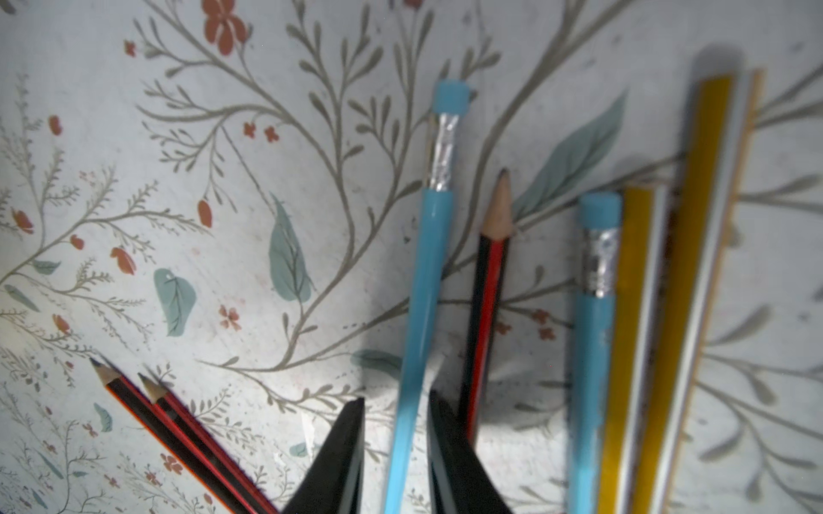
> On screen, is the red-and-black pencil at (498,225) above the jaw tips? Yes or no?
Yes.
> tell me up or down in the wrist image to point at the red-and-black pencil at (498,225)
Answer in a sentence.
As shown by the wrist cam, the gripper reaches the red-and-black pencil at (498,225) in aim by moving up.
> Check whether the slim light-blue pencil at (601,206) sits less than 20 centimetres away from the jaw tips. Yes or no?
yes
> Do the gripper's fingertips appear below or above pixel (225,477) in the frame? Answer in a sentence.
The gripper's fingertips appear above pixel (225,477) in the frame.
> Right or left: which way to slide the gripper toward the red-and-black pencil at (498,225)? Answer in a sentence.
Relative to the end effector, the red-and-black pencil at (498,225) falls on the right.
